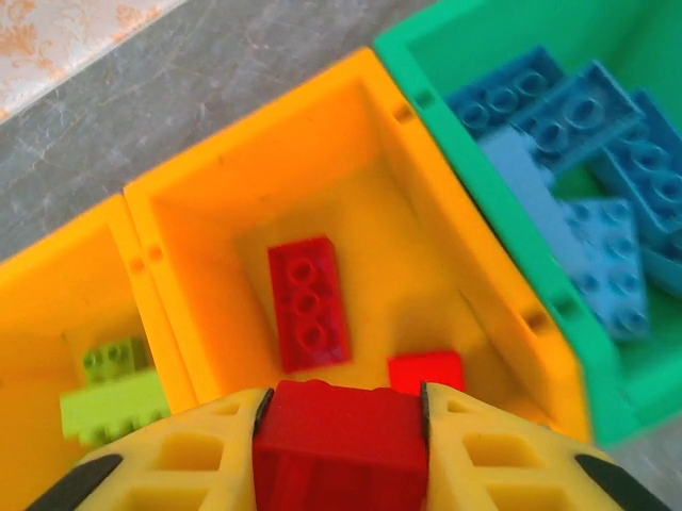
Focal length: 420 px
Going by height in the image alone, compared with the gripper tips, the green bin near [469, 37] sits higher.
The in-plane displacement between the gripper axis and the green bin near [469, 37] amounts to 2.0 in to the right and 3.1 in up.
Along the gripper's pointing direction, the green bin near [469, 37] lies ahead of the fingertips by 5.1 in.
